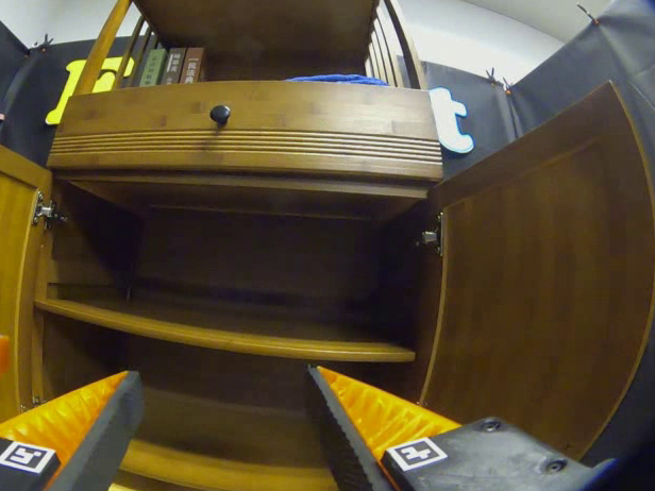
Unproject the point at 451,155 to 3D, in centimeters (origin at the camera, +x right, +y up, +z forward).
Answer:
(41.3, 30.4, 100.9)

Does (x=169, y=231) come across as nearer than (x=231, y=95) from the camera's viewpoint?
No

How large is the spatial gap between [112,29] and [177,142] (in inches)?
16.97

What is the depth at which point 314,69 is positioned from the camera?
818mm

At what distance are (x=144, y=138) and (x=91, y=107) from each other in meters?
0.131

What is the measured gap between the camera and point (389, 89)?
1.391ft

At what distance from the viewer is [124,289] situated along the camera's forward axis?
60.9 centimetres

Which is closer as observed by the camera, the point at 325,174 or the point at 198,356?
the point at 325,174

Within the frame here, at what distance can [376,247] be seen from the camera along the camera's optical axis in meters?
0.717

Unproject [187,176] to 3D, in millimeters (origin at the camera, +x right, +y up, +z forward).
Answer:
(-170, 97, 385)

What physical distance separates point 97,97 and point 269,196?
326 millimetres

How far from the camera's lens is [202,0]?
0.562 meters

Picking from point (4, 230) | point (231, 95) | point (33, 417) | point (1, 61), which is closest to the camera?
point (33, 417)

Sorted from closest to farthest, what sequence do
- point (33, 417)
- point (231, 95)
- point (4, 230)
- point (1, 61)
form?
point (33, 417) → point (4, 230) → point (231, 95) → point (1, 61)

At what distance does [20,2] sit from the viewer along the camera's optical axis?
768 millimetres

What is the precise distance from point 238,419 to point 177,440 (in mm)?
174

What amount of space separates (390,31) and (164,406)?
107.3 cm

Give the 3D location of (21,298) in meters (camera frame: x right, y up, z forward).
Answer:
(-0.397, -0.095, 0.314)

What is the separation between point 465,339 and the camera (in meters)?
0.317

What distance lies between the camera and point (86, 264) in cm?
47.1

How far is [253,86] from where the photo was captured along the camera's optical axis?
0.409m

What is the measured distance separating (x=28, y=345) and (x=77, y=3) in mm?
2269

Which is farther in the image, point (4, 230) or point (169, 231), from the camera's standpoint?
point (169, 231)
